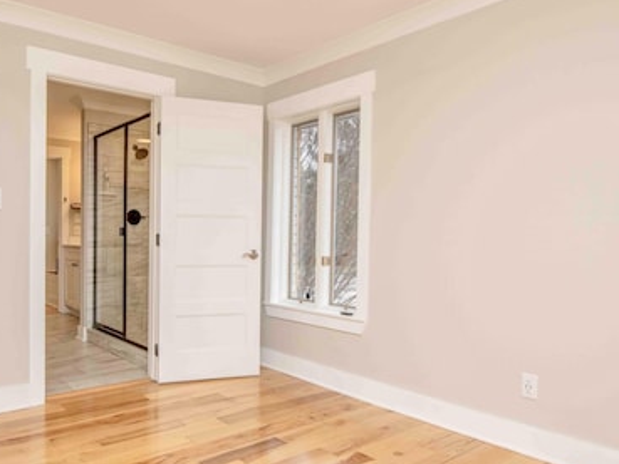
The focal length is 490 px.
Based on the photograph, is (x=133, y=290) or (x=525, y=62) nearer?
(x=525, y=62)

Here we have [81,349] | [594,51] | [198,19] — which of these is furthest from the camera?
[81,349]

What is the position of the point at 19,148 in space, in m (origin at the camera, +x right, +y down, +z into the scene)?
(-1.75, -0.50, 2.76)

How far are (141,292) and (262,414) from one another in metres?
2.04

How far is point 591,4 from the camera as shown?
8.15ft

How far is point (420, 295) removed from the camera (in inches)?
120

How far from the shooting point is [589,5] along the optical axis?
249 cm

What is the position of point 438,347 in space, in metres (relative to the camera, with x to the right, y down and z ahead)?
(0.72, 0.67, 2.95)

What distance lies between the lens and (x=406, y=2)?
2.93 m

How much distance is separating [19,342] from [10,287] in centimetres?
34

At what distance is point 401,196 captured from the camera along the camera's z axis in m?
3.14

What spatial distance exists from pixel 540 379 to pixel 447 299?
61 cm

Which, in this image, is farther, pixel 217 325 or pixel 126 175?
pixel 126 175

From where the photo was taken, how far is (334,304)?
12.2 feet

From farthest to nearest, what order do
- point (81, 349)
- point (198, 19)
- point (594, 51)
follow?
point (81, 349) → point (198, 19) → point (594, 51)

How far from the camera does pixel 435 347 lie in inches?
117

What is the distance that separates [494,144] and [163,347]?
7.99 feet

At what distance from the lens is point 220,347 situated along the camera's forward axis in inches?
140

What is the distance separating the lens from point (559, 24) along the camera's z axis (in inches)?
101

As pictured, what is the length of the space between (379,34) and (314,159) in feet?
3.47

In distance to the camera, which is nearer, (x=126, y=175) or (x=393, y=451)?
(x=393, y=451)

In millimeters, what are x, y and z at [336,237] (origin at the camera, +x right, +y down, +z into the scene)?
(175, 44, 3694)

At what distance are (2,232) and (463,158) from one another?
269cm
